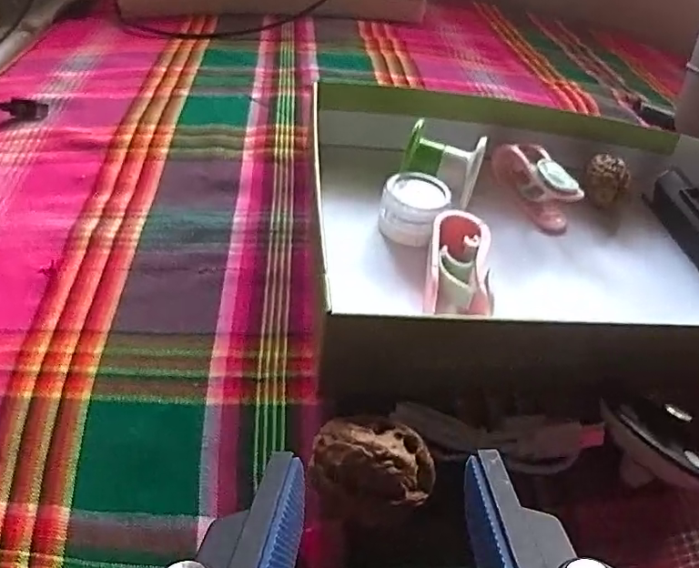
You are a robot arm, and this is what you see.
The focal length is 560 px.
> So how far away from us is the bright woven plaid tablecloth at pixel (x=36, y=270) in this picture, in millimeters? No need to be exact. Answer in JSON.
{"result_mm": 191}
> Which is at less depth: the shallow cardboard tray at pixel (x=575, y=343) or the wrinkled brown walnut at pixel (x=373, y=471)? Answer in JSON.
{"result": "wrinkled brown walnut"}
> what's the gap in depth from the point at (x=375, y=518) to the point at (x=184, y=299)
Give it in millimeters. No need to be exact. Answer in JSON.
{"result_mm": 62}
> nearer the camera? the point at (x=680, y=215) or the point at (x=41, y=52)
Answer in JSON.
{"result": "point at (x=680, y=215)"}
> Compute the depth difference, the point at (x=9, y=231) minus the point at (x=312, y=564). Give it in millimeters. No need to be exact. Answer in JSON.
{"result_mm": 76}
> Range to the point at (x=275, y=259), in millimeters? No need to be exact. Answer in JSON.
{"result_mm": 208}
